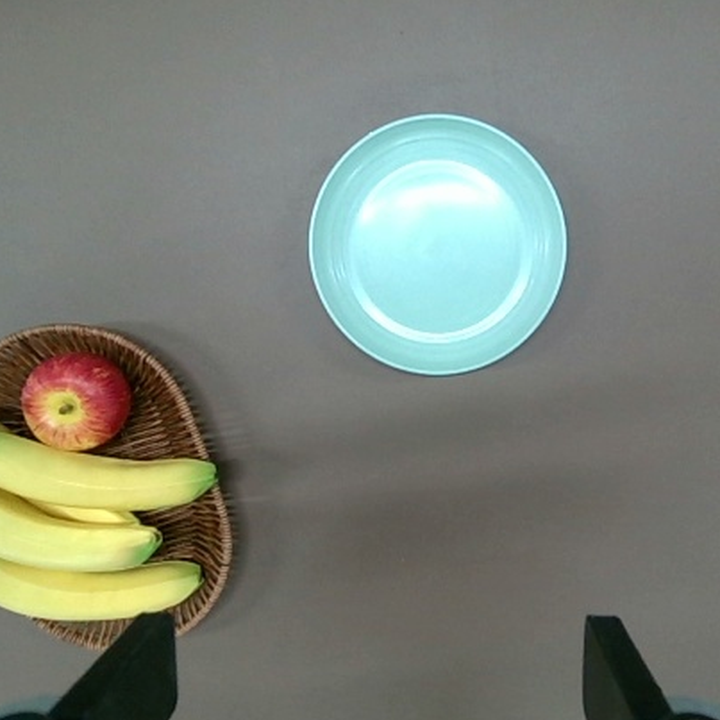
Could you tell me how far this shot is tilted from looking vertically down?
10 degrees
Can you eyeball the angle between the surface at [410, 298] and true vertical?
88 degrees
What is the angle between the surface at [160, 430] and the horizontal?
15 degrees
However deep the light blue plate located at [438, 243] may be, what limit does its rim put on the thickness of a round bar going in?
7 in
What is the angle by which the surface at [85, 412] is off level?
29 degrees
